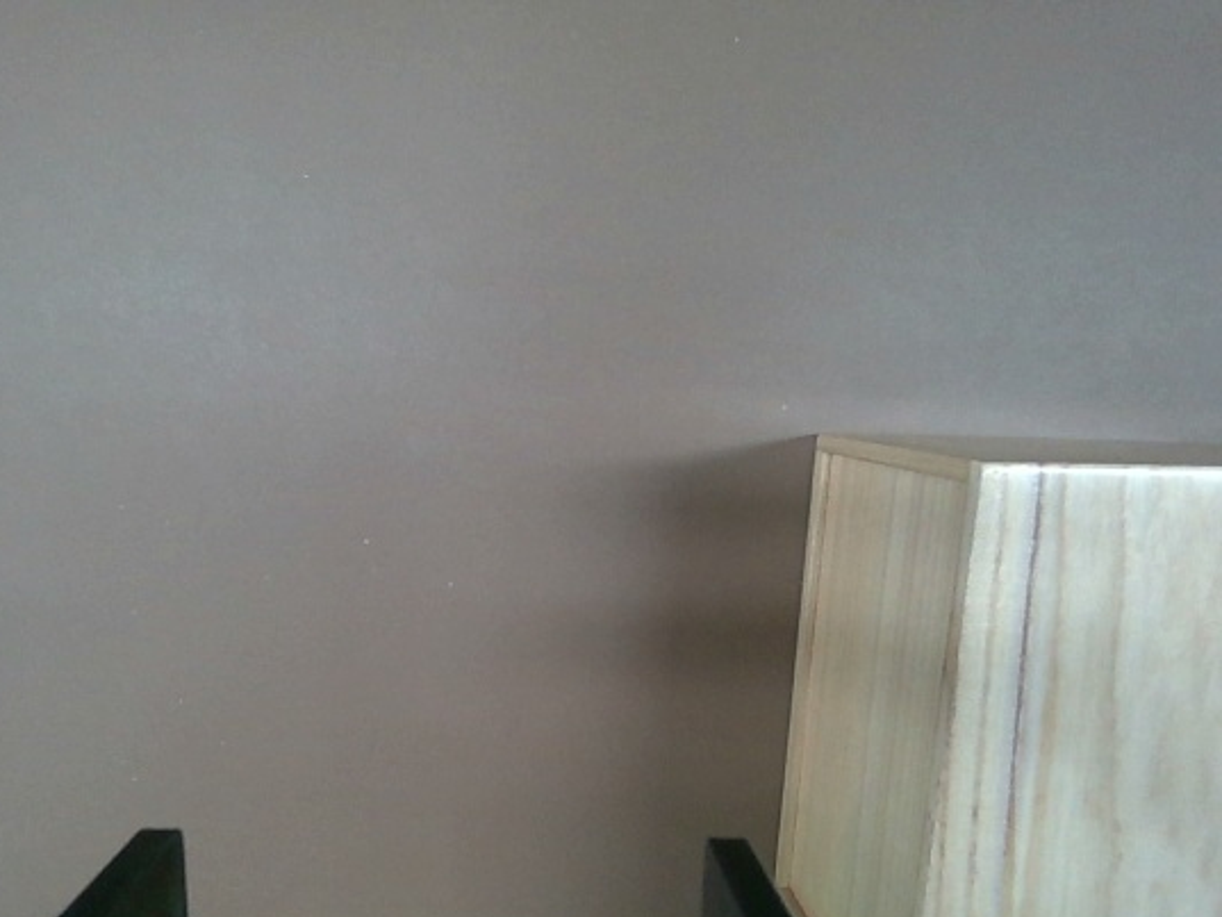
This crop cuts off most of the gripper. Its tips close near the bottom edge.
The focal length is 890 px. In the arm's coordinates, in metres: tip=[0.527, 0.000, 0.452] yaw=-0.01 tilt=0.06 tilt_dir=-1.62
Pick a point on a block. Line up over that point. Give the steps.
Block: at (1002, 797)
Spot straight below the gripper: (488, 545)
Error right in the image ≈ 0.256 m
Error up in the image ≈ -0.102 m
Image right, in the arm's axes = (cos(yaw), sin(yaw)) = (cos(-0.01), sin(-0.01)) = (1.000, -0.010)
Image up, in the arm's axes = (-sin(yaw), cos(yaw)) = (0.010, 1.000)
Move = error right · image right + error up · image up = 0.256 · (1.000, -0.010) + (-0.102) · (0.010, 1.000) = (0.255, -0.105) m
New position = tip + move = (0.527, 0.000) + (0.255, -0.105) = (0.782, -0.105) m
Length of the move = √(0.255² + (-0.105)²) = 0.276 m
Lined up before the move (within 0.02 m)? 0.276 ≥ 0.02, so no
